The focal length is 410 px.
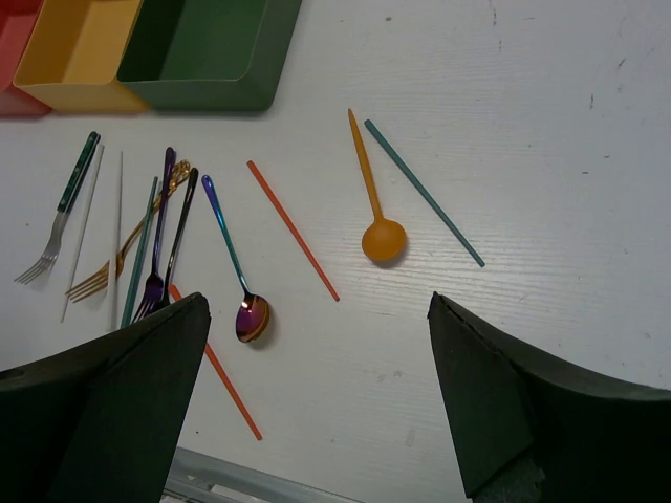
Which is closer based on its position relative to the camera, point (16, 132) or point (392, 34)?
point (392, 34)

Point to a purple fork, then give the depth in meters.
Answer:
(157, 236), 0.467 meters

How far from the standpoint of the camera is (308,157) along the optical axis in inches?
17.14

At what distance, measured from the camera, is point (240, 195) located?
450 mm

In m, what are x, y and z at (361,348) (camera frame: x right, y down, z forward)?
(0.023, 0.081, 0.368)

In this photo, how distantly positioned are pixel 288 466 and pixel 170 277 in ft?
0.767

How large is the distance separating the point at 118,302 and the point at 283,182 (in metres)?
0.233

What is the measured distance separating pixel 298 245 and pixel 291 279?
0.113 feet

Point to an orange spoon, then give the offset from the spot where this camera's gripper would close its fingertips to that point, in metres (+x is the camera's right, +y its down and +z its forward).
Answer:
(375,204), offset (0.045, -0.067, 0.244)

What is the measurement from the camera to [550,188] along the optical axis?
35.2cm

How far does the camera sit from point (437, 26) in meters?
0.427

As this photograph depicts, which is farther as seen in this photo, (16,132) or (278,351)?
(16,132)

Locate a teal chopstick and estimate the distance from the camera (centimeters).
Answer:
[425, 194], 38.3 centimeters

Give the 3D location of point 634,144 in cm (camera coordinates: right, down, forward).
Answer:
(25.1, -9.5, 34.0)

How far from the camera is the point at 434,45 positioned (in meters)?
0.423

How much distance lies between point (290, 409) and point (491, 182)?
0.274 meters

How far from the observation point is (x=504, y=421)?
0.275 feet

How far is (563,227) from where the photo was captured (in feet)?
1.118

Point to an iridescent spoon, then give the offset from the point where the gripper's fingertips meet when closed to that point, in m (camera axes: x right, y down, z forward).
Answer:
(236, 262), offset (-0.097, -0.012, 0.279)

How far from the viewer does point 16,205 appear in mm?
561

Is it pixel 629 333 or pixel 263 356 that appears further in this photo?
pixel 263 356
